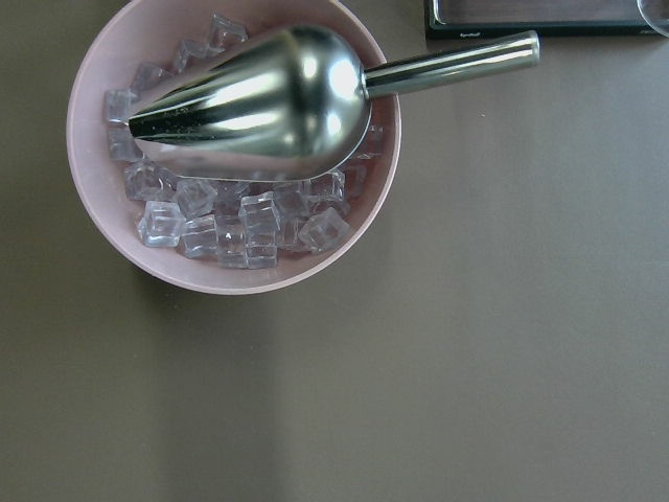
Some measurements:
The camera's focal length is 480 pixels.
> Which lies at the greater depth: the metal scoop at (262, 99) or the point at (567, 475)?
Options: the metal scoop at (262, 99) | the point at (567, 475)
the point at (567, 475)
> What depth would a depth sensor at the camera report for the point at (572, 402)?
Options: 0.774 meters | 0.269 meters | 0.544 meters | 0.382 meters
0.382 meters
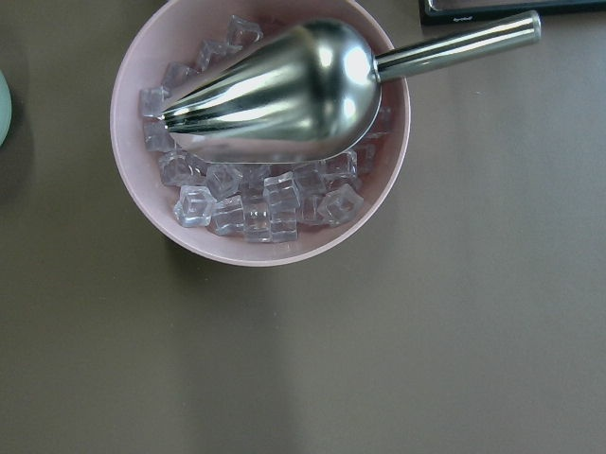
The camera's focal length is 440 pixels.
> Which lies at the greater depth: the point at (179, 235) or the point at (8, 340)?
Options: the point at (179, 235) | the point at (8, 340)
the point at (8, 340)
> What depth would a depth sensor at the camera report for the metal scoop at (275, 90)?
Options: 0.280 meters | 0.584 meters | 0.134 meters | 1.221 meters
0.280 meters
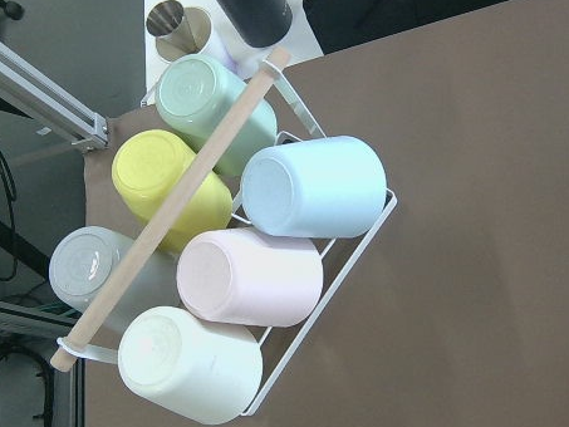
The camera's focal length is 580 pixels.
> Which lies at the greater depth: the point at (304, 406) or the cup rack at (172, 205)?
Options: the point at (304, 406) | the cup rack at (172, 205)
the point at (304, 406)
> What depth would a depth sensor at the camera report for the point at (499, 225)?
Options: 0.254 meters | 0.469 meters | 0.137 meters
0.469 meters
